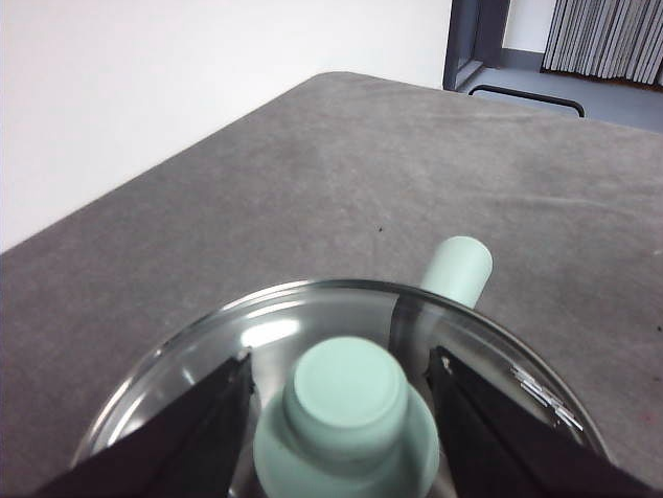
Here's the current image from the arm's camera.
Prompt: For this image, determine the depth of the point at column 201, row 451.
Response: 8.9 cm.

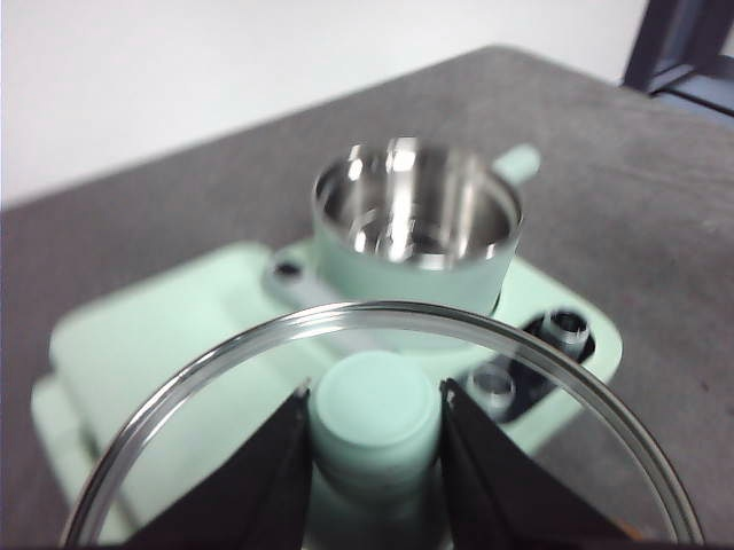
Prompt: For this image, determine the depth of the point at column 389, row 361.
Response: 12.1 cm.

